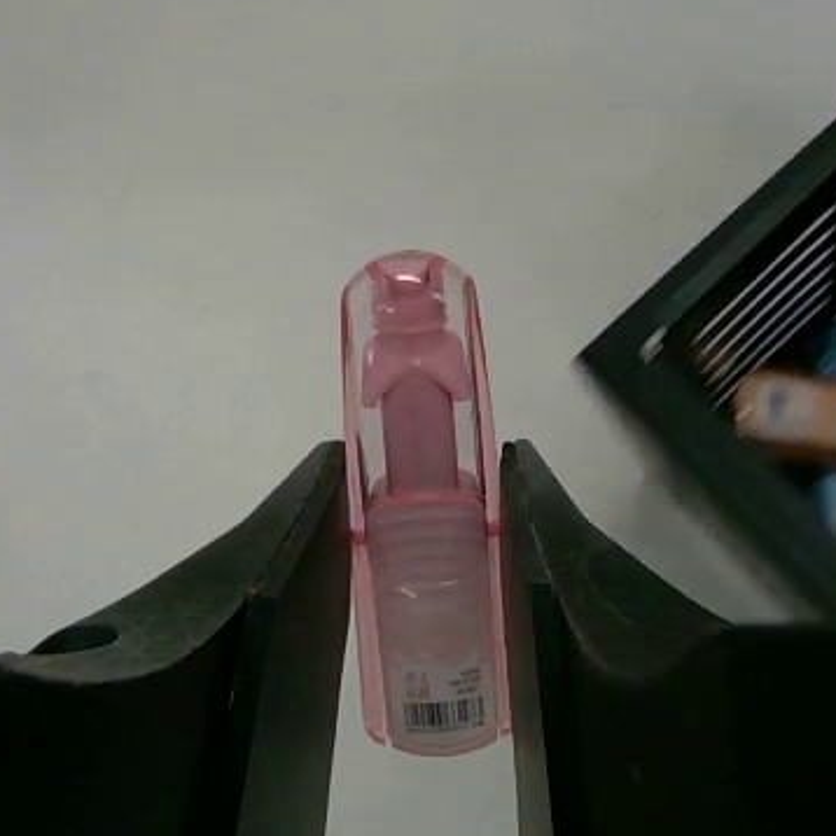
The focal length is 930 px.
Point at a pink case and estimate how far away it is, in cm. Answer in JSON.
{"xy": [419, 423], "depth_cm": 14.0}
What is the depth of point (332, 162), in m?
0.436
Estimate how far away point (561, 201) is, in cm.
39.1
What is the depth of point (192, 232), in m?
0.449
